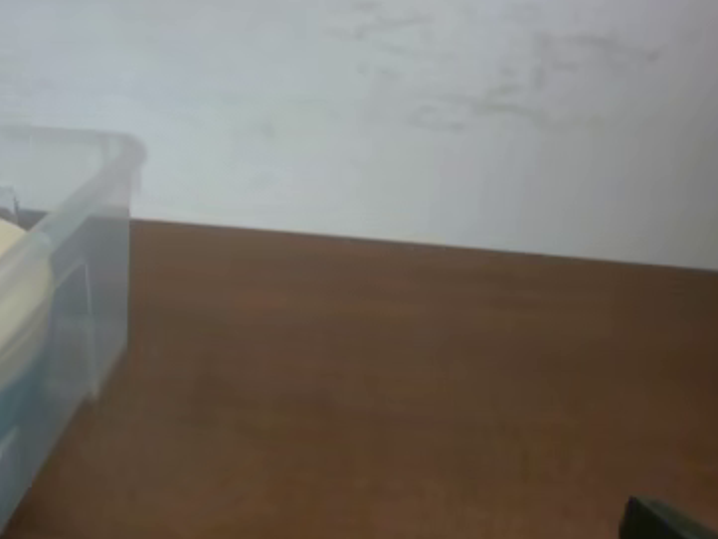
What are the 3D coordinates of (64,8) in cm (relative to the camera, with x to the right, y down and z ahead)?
(-25.3, -22.5, 53.9)

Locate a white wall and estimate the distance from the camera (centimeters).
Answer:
[345,84], 56.0 centimeters

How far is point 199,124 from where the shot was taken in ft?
1.895

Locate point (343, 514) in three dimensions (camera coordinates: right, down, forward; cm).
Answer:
(-0.8, 12.1, 31.5)

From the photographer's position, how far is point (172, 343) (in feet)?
1.411

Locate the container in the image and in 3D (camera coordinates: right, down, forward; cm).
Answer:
(80,205), at (-13.0, -3.0, 29.0)

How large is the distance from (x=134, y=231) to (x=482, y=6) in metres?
0.354

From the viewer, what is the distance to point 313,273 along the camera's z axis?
0.545 meters

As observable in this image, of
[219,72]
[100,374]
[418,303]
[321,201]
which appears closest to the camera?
[100,374]

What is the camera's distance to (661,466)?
1.234 feet

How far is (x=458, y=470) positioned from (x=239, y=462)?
0.389 feet

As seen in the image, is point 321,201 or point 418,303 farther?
point 321,201

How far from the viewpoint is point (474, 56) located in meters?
0.549

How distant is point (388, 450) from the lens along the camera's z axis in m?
0.360

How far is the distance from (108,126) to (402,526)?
17.70 inches

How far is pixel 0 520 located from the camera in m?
0.280

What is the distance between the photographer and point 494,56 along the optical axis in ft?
1.800

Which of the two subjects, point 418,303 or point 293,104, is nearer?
point 418,303

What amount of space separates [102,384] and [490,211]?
37.7 centimetres
